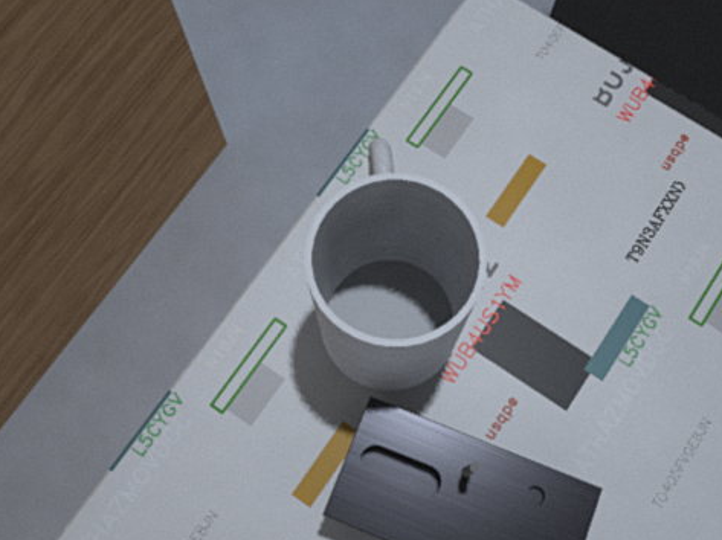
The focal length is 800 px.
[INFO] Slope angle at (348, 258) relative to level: 90°
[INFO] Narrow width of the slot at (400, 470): 0.016 m
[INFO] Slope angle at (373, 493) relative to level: 0°
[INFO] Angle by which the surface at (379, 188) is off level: 89°
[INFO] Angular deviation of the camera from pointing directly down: 18°
